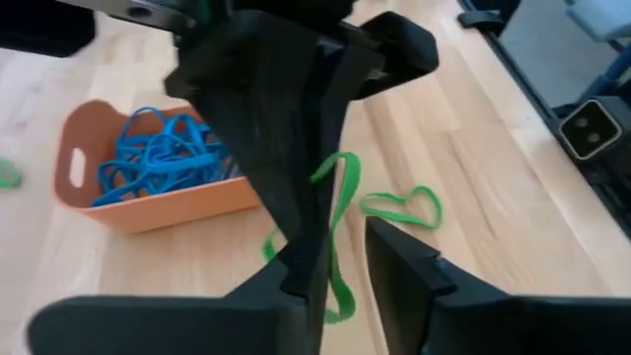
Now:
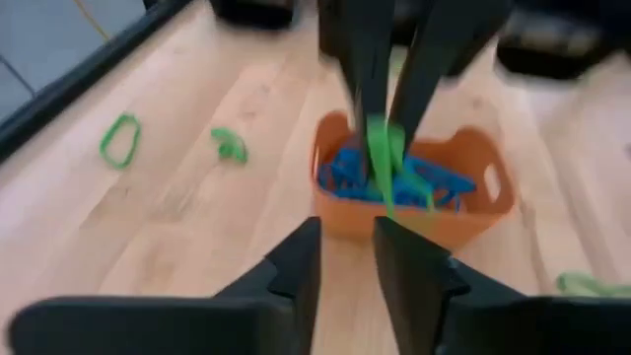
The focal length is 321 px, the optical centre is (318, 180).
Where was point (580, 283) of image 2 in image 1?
[381, 197]
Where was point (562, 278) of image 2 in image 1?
[366, 198]
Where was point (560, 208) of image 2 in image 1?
[365, 129]
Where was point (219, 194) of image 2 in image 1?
out of view
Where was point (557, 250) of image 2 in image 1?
[362, 173]
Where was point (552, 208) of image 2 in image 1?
[358, 132]
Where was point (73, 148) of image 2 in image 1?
out of view
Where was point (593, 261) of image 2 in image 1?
[393, 172]
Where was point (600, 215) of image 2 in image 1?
[401, 125]
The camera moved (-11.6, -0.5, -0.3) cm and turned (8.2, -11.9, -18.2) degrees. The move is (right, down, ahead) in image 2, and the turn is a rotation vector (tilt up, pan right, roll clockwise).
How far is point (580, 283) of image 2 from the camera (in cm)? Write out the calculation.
In image 1: (381, 197)
Lens distortion: small
With the camera's turn undone = (381, 197) rotated by (-8.2, 11.9, 18.2) degrees = (438, 278)
Parallax in x = 438 - 580 = -142 px
Pixels from centre = 438 - 318 = 120 px
Depth = (focal length × move right - pixels from centre × move ahead) / parallax = (321 × (-11.6) - 120 × (-0.3)) / (-142) = (-3723.6 - (-36)) / (-142) = -3687.6 / (-142) = 26.0 cm
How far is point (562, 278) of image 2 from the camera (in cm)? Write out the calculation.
In image 1: (366, 198)
Lens distortion: small
With the camera's turn undone = (366, 198) rotated by (-8.2, 11.9, 18.2) degrees = (422, 273)
Parallax in x = 422 - 562 = -140 px
Pixels from centre = 422 - 318 = 104 px
Depth = (focal length × move right - pixels from centre × move ahead) / parallax = (321 × (-11.6) - 104 × (-0.3)) / (-140) = (-3723.6 - (-31.2)) / (-140) = -3692.4 / (-140) = 26.4 cm
